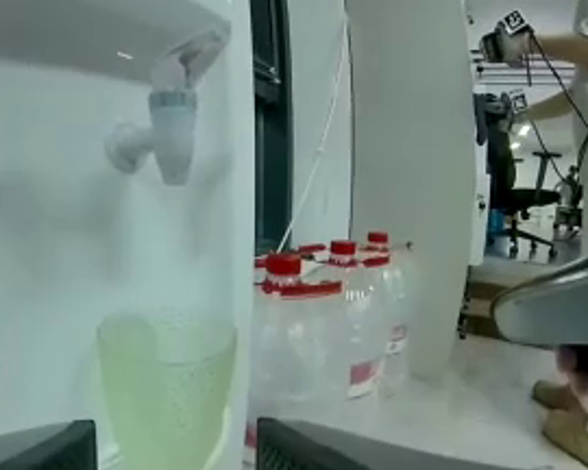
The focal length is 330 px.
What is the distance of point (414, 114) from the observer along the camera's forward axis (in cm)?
116.5

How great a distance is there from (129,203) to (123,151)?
3.1 cm

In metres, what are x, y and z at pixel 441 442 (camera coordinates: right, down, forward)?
(0.461, 0.576, 0.884)

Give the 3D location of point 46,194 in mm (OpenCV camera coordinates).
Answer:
(-117, -22, 129)

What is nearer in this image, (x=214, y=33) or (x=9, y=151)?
(x=9, y=151)

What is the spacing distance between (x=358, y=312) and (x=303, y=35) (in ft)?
3.654

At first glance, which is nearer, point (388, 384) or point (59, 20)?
point (59, 20)

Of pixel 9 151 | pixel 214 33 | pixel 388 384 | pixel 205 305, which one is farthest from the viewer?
pixel 388 384

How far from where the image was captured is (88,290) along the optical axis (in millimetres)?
152

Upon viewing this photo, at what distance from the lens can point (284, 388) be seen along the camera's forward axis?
19.97 inches

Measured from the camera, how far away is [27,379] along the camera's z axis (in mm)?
118

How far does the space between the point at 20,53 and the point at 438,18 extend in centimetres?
133.4

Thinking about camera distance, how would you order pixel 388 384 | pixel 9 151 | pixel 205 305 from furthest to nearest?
pixel 388 384, pixel 205 305, pixel 9 151

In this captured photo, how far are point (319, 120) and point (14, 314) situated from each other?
1.314m

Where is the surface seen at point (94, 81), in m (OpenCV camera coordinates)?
(-0.103, -0.088, 0.149)

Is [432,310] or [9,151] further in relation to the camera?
[432,310]

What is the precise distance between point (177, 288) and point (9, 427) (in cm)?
13.8

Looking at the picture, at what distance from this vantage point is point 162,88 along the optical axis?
0.142m

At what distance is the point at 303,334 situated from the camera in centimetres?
52.6

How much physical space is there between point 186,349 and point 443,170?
3.704 feet

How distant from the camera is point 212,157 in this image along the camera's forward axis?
8.66 inches

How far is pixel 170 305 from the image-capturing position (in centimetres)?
21.1

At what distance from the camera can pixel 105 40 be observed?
0.150m
